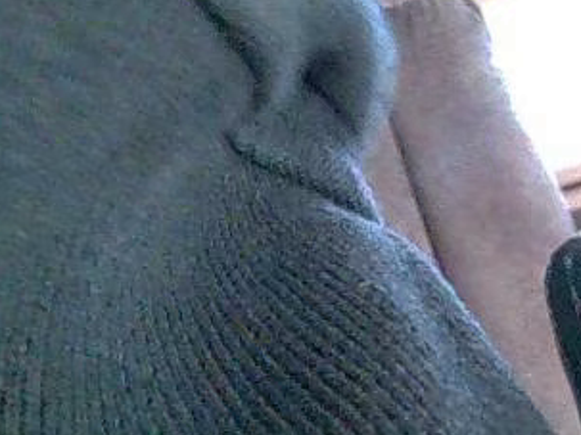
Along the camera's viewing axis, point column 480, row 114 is 93.8cm out.
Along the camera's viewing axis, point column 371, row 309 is 7.2cm out.
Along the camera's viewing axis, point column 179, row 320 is 7.2cm out.
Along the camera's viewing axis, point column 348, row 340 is 6.8cm out.
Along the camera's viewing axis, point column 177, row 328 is 7.2cm out.
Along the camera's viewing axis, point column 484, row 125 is 93.9cm out.
